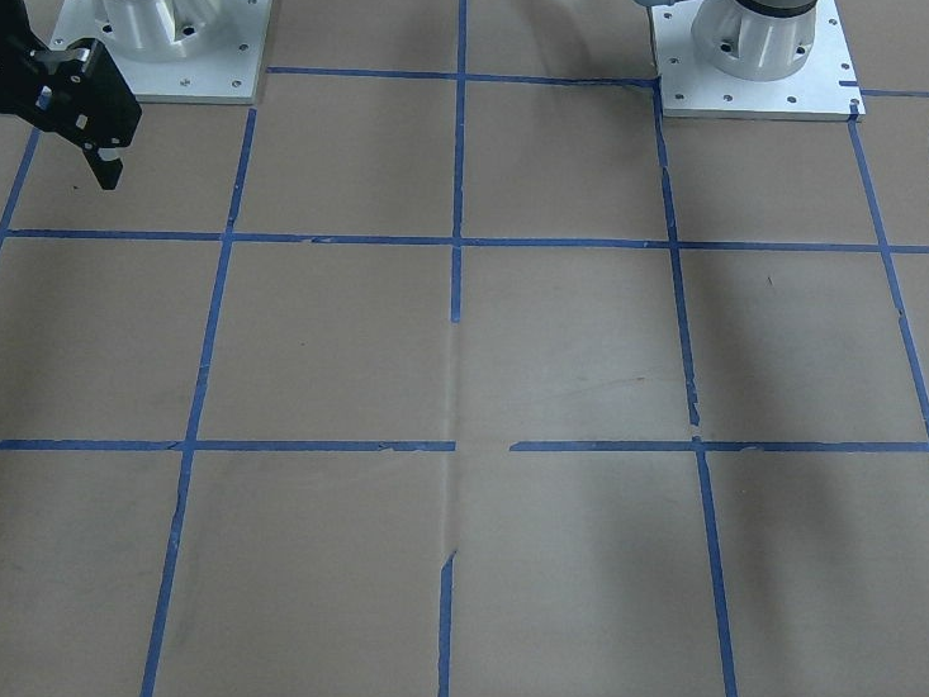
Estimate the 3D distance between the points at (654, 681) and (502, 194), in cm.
53.0
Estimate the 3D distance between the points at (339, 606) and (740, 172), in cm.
64.9
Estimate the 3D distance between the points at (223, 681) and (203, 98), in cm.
65.5
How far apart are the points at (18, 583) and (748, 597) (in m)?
0.644
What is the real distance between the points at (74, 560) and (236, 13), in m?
0.677
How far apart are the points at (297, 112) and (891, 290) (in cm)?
70.9
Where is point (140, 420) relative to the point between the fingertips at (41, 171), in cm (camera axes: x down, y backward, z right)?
19.2, -28.9, -6.3
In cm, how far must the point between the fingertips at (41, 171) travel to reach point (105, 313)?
37.7
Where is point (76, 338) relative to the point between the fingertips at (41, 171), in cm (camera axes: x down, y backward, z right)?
11.5, -33.0, -14.5
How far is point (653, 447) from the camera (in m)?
0.861
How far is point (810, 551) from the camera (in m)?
0.817
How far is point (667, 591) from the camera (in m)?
0.794
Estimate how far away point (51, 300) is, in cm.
90.9
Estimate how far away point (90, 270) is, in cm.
93.3
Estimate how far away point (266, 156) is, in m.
1.018
